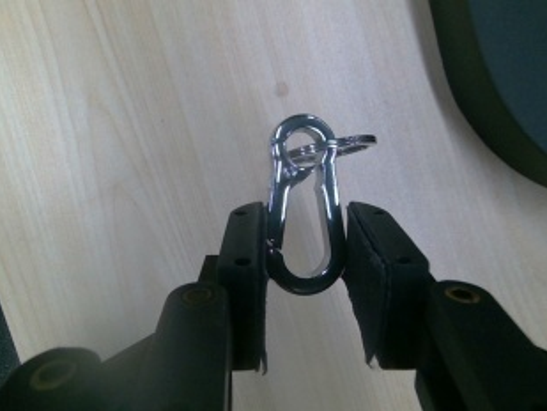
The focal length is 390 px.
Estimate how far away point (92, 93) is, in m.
0.164
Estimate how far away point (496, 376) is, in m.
0.052
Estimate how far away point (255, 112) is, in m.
0.161
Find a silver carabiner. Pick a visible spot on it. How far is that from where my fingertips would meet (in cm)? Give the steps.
Where the fingertips would meet: at (302, 234), depth ≈ 11.2 cm
Silver carabiner: at (292, 172), depth ≈ 10.2 cm
Ahead = object depth - fingertip depth = 10.2 - 11.2 = -1.0 cm
Right of the fingertips ≈ -0.3 cm
Down from the fingertips ≈ -1.7 cm
Distance = sqrt(ahead^2 + right^2 + down^2) = sqrt((-1.0)^2 + (-0.3)^2 + (-1.7)^2) = 2.0 cm
